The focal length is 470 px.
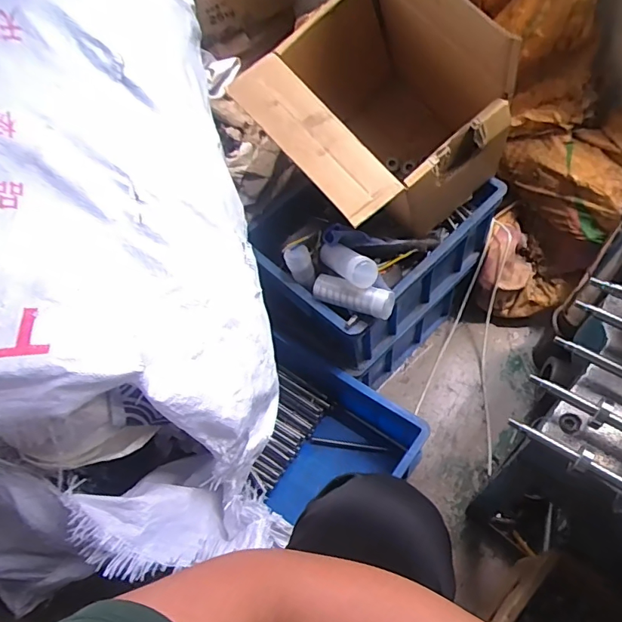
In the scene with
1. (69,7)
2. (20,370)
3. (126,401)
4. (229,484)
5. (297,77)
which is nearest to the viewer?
(20,370)

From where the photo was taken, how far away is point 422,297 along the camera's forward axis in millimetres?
871

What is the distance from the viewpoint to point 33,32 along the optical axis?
0.692 metres

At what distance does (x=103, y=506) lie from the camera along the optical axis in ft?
1.815

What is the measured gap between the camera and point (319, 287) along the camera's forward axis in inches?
29.60

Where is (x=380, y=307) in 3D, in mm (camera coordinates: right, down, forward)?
(106, -1, 704)

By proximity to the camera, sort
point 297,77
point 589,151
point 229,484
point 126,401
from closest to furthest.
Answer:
point 126,401, point 229,484, point 297,77, point 589,151

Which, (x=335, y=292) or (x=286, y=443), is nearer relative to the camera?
(x=335, y=292)

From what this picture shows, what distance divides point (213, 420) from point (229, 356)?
0.088 m

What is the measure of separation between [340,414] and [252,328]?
0.346 m

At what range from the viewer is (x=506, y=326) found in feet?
3.318

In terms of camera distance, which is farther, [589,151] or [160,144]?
[589,151]

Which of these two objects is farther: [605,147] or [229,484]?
[605,147]

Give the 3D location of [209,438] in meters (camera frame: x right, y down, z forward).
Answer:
(-0.121, 0.158, 0.573)

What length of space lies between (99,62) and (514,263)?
2.491 ft

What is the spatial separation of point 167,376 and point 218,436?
108 mm

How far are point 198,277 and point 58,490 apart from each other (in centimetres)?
29.2

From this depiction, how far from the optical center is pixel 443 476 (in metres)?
0.851

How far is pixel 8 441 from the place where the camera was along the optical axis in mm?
481

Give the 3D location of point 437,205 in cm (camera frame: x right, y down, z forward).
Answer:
(21.0, -16.7, 78.7)

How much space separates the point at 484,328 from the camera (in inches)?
39.30

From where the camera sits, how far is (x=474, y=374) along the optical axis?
37.96 inches

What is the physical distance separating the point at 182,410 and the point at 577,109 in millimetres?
893
